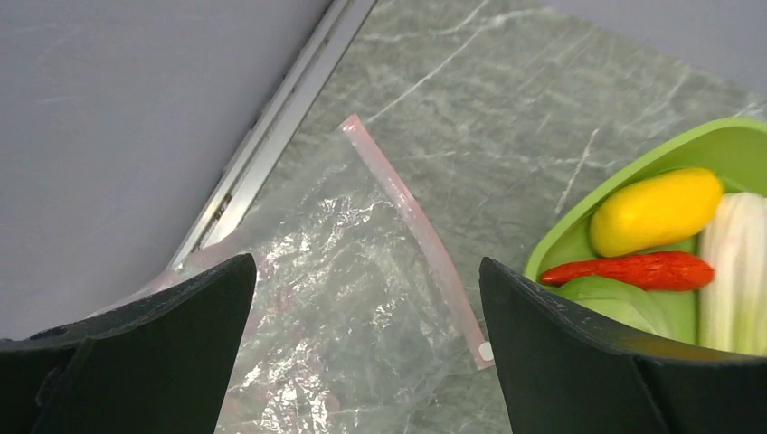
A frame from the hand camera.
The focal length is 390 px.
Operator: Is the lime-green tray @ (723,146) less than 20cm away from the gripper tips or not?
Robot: no
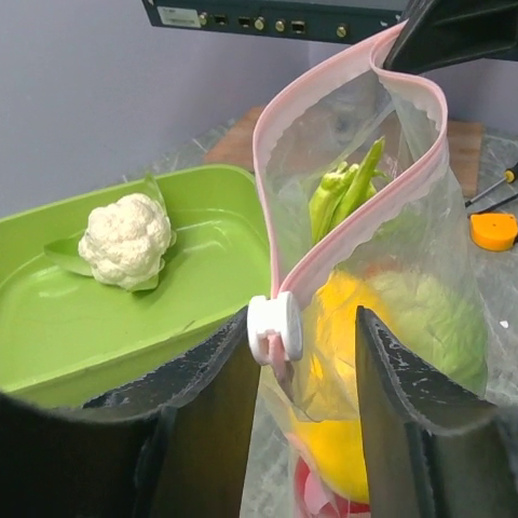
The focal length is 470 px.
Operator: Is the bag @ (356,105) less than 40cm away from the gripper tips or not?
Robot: yes
